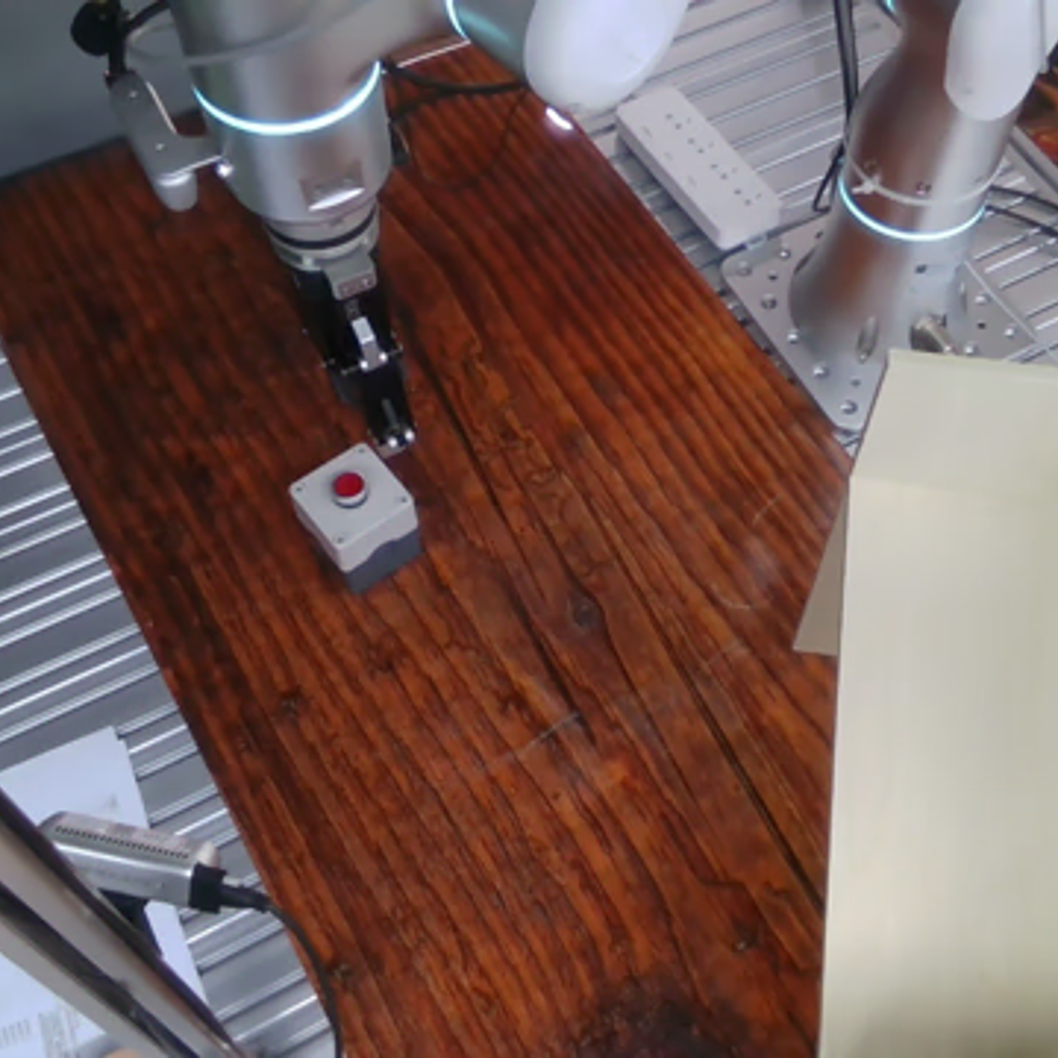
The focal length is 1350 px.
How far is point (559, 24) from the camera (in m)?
0.637
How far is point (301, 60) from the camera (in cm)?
67.3
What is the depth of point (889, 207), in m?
1.092
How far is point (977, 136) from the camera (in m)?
1.020
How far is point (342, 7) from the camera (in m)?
0.664
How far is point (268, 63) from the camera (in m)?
0.671
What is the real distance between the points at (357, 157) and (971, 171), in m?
0.528
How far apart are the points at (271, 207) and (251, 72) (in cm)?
10.0
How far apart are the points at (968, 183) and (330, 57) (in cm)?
57.5
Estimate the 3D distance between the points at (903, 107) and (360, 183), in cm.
45.7
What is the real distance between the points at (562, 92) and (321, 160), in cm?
14.8
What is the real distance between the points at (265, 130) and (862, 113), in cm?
52.6
